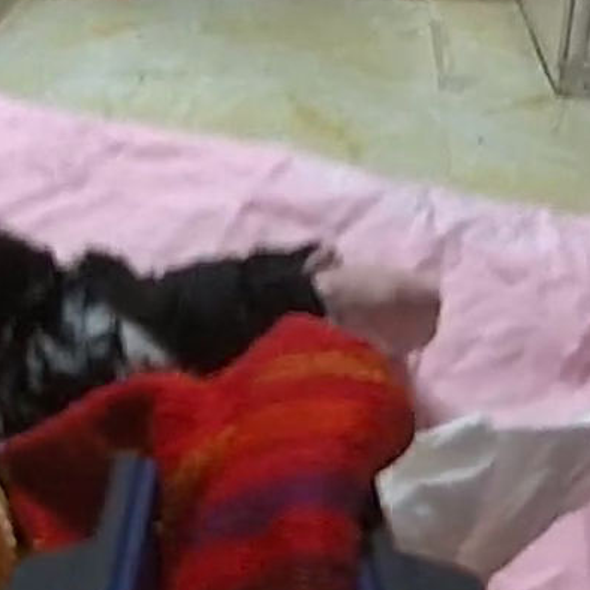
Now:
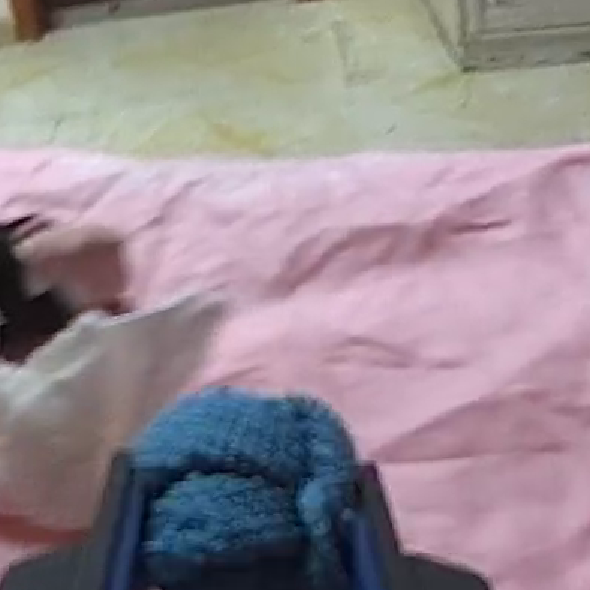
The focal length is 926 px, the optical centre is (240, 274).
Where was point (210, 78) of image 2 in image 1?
[301, 58]
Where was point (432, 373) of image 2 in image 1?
out of view
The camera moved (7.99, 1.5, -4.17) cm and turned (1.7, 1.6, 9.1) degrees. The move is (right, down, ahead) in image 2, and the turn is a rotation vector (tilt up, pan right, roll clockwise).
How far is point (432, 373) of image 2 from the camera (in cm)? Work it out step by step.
In image 1: out of view, so can't triangulate
Estimated depth ≈ 24.6 cm
